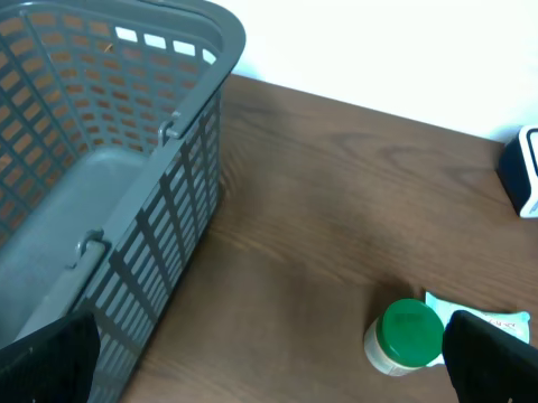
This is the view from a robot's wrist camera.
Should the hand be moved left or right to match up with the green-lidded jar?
right

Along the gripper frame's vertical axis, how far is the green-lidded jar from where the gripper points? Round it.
22 centimeters down

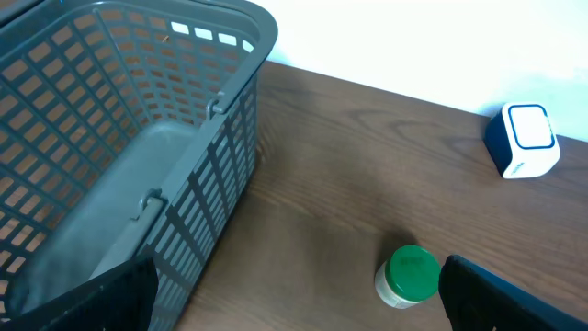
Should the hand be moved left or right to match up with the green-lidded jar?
right

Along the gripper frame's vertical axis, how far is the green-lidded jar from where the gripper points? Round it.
22 centimeters down

